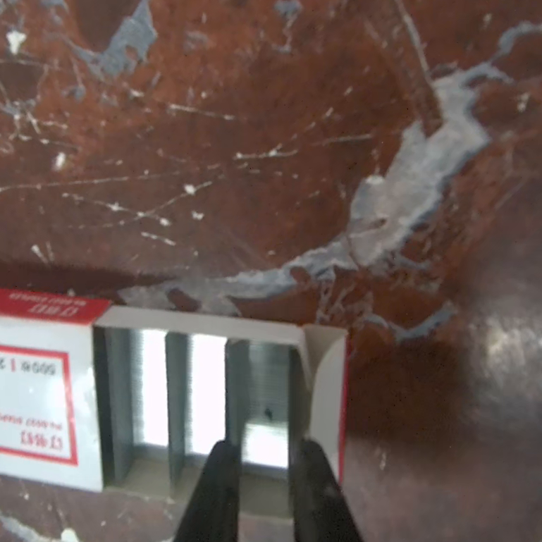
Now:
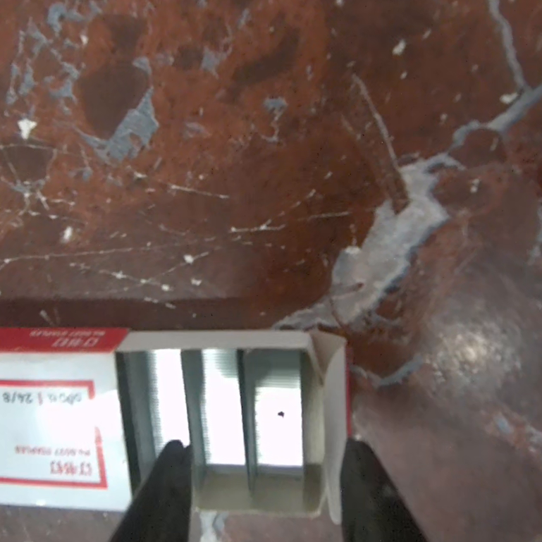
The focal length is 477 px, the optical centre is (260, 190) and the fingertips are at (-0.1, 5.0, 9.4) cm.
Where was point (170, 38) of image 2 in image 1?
out of view
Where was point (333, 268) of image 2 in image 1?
[352, 201]
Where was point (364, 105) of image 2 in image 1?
[391, 5]
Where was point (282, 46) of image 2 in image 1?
out of view
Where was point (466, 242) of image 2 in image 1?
[511, 170]
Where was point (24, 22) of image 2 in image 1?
out of view
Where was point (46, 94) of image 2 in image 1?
[36, 1]
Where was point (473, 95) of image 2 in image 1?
out of view
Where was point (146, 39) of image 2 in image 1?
out of view
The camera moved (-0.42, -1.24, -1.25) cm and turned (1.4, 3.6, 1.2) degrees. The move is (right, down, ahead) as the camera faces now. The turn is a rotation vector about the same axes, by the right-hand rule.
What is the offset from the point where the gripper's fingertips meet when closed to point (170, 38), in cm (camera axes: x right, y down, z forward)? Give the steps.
Match in image 1: out of view, so can't triangulate
Estimated depth ≈ 10.2 cm
Right of the camera ≈ -1.9 cm
Down from the camera ≈ -3.0 cm
Offset = (right, down, depth) − fingertips = (-1.9, -3.0, 10.2) − (-0.1, 5.0, 9.4) = (-1.8, -8.0, 0.8) cm
Between the fingers? no
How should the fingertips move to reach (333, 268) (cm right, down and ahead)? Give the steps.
Match in image 1: (352, 201)
Lens distortion: small
Corrected for the turn = (352, 201) rotated by (-1.4, -3.6, -1.2) degrees = (322, 211)
Parallax in y = 211 − 268 = -57 px
Pixels from centre = 211 − 190 = 21 px
Depth = (focal length × move down − pixels from centre × move ahead) / parallax = (477 × (-1.24) − 21 × (-1.25)) / (-57) = (-591.48 − (-26.25)) / (-57) = -565.23 / (-57) = 9.9 cm
Right of the camera = (x − centre x) × depth / focal length = (333 − 260) × 9.9 / 477 = 1.5 cm
Down from the camera = (y − centre y) × depth / focal length = (268 − 190) × 9.9 / 477 = 1.6 cm
Offset = (right, down, depth) − fingertips = (1.5, 1.6, 9.9) − (-0.1, 5.0, 9.4) = (1.6, -3.4, 0.5) cm
Between the fingers? no
